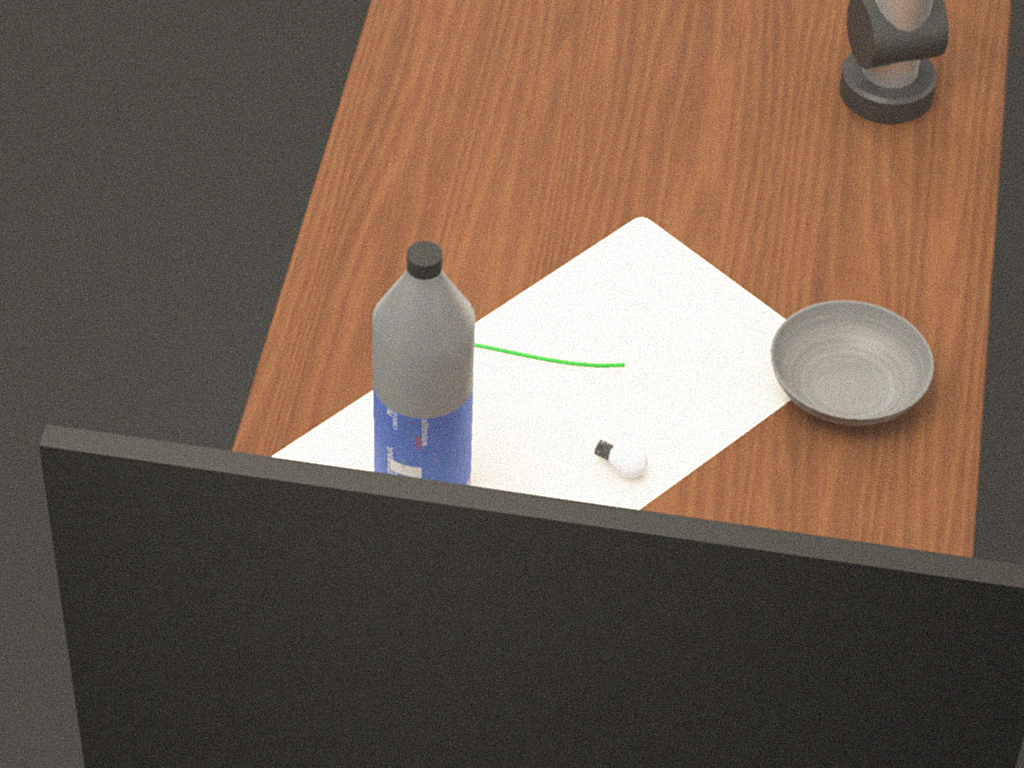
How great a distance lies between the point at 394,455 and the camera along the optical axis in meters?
2.49

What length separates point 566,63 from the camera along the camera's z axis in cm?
300.0

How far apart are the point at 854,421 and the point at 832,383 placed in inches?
3.30

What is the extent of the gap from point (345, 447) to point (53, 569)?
2.623ft

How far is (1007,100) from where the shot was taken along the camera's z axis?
3.92 m

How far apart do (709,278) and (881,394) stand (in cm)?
21.9

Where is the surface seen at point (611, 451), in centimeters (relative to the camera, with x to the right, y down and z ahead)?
(9.1, 6.2, 260.1)

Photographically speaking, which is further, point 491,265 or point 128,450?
point 491,265

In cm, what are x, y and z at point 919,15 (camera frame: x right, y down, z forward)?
(41.1, -37.2, 286.2)

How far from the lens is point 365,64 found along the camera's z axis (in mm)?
2990

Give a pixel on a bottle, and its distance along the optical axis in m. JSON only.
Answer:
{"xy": [423, 373], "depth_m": 2.401}

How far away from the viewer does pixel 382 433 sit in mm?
2483

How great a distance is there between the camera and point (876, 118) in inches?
115.82

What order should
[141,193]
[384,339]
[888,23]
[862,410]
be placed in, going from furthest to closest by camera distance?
[141,193]
[888,23]
[862,410]
[384,339]

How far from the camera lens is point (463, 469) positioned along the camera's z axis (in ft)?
8.27

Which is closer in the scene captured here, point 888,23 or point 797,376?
point 797,376

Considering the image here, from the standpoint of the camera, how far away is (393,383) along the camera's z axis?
95.34 inches

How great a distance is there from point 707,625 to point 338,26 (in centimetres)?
214.7
